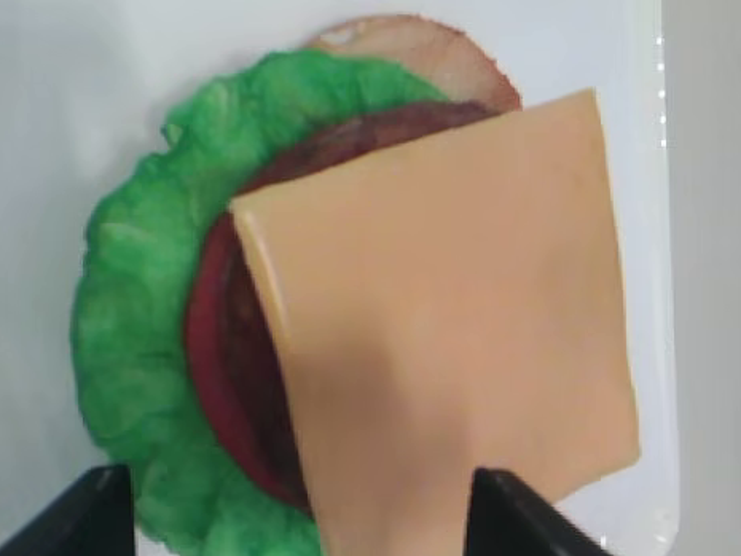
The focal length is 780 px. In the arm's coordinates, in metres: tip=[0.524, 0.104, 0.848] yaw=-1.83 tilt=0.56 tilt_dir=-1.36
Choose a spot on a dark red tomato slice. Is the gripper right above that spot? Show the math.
Dark red tomato slice: at (212, 338)
Going straight down, the gripper lands at: (194, 429)
Error right in the picture ≈ 0.001 m
Error up in the picture ≈ 0.020 m
Picture right, in the arm's axes = (cos(yaw), sin(yaw)) = (cos(-1.83), sin(-1.83)) = (-0.256, -0.967)
Picture up, in the arm's axes = (-sin(yaw), cos(yaw)) = (0.967, -0.256)
Move = error right × picture right + error up × picture up = 0.001 × (-0.256, -0.967) + 0.020 × (0.967, -0.256) = (0.019, -0.006) m
Target = tip + move = (0.524, 0.104) + (0.019, -0.006) = (0.543, 0.098) m
Distance to move = √(0.019² + (-0.006)²) = 0.01992 m
Lined up (within 0.02 m)? 0.01992 < 0.02, so yes
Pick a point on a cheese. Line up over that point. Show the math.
Cheese: at (439, 338)
Going straight down, the gripper lands at: (194, 429)
Error right in the picture ≈ 0.039 m
Error up in the picture ≈ 0.020 m
Picture right, in the arm's axes = (cos(yaw), sin(yaw)) = (cos(-1.83), sin(-1.83)) = (-0.256, -0.967)
Picture up, in the arm's axes = (-sin(yaw), cos(yaw)) = (0.967, -0.256)
Move = error right × picture right + error up × picture up = 0.039 × (-0.256, -0.967) + 0.020 × (0.967, -0.256) = (0.009, -0.043) m
Target = tip + move = (0.524, 0.104) + (0.009, -0.043) = (0.533, 0.061) m
Distance to move = √(0.009² + (-0.043)²) = 0.044 m
Lined up to begin with (within 0.02 m)? 0.044 ≥ 0.02, so no
